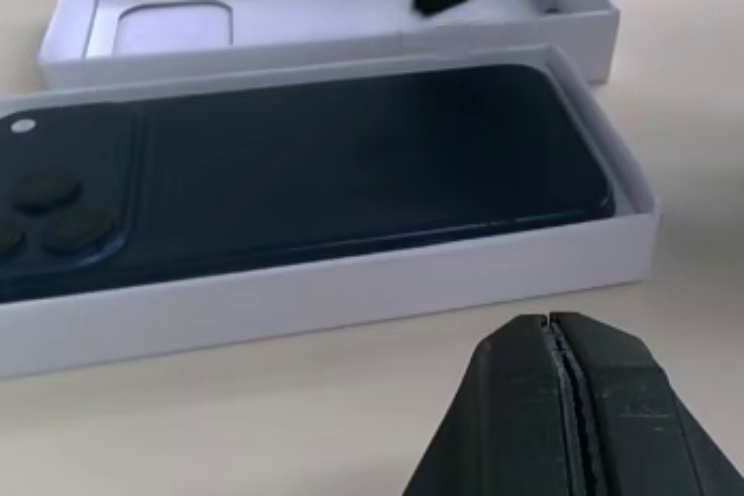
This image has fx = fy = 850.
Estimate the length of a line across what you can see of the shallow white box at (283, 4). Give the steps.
Physical size ≈ 18.2 cm
Edges: (55, 7), (607, 0)
Size in pixels = sqrt((607 - 55)^2 + (7 - 0)^2) = 552 px
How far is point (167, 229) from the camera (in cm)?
19.2
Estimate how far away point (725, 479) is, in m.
0.069
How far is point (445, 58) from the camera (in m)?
0.249
